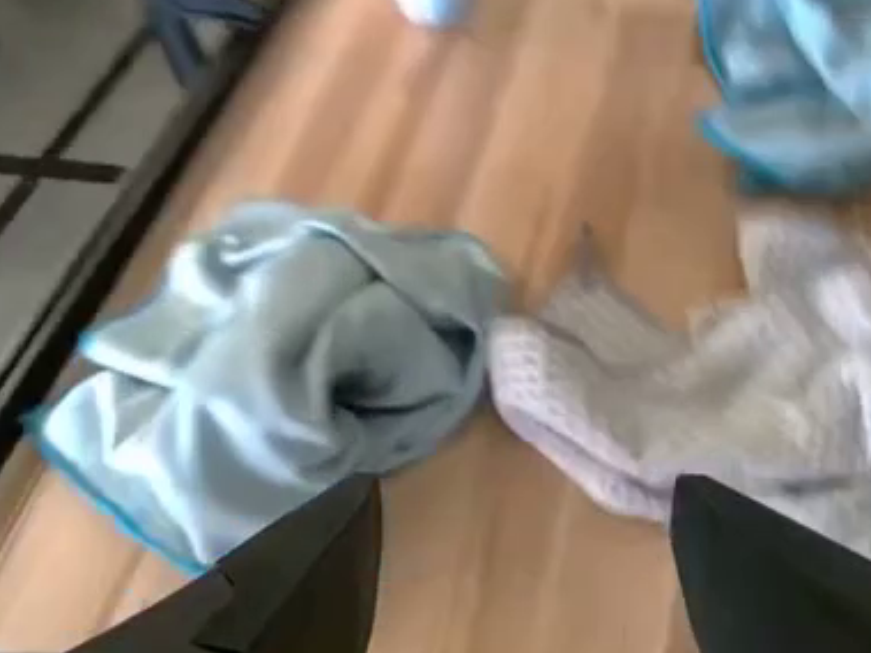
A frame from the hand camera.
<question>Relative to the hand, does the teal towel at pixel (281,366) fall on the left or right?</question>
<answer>left</answer>
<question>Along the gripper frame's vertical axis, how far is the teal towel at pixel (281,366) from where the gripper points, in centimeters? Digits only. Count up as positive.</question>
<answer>-3.3</answer>
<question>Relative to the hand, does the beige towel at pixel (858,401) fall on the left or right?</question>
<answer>right</answer>
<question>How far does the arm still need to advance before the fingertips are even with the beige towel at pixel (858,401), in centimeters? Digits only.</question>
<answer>14.8</answer>
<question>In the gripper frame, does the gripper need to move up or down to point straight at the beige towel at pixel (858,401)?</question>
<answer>down</answer>
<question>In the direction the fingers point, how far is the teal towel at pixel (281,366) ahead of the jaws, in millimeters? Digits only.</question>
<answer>167</answer>
